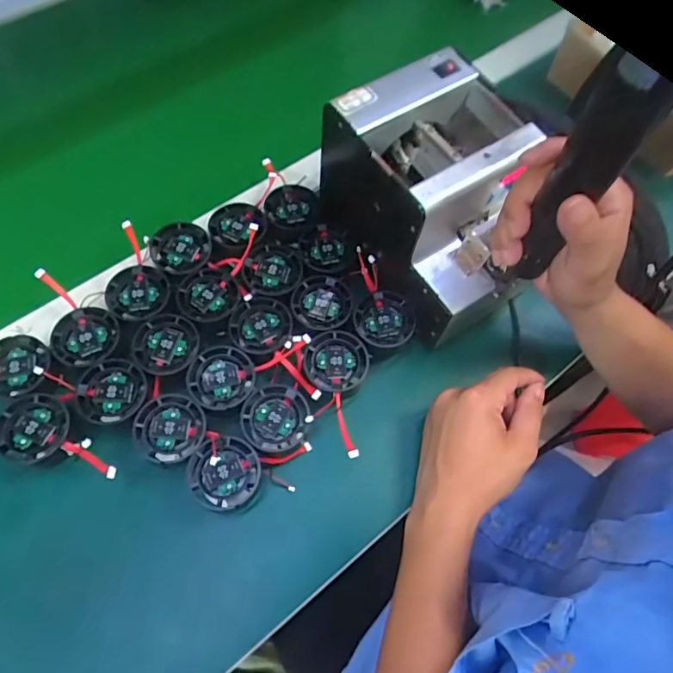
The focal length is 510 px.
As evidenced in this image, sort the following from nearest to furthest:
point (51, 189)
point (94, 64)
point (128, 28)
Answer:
point (128, 28), point (94, 64), point (51, 189)

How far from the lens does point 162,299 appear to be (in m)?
0.432

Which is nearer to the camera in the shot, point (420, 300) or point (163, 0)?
point (420, 300)

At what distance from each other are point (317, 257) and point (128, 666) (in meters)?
0.352

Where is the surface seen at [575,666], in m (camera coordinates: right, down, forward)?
(0.109, 0.151, 0.232)

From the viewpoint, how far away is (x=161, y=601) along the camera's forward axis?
387 mm

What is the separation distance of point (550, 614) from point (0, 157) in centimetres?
160.5

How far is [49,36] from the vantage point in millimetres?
978

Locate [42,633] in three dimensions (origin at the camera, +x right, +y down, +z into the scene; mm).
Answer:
(-212, 215, 366)

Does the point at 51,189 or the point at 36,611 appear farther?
the point at 51,189

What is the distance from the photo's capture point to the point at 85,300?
0.439 m

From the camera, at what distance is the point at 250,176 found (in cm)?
129.6

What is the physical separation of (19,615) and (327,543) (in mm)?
229

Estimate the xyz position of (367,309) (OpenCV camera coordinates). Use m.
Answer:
(0.026, -0.023, 0.439)

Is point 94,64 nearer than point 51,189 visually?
Yes

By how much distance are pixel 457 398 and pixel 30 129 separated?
1.324 m

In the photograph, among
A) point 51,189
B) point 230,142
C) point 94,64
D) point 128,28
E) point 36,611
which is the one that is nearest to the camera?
point 36,611

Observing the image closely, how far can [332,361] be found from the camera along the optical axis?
0.418m

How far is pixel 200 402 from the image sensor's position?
1.315 feet

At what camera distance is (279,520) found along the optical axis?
407 millimetres

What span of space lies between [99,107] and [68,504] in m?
1.004

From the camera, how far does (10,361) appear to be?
15.81 inches

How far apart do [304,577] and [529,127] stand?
1.279 ft
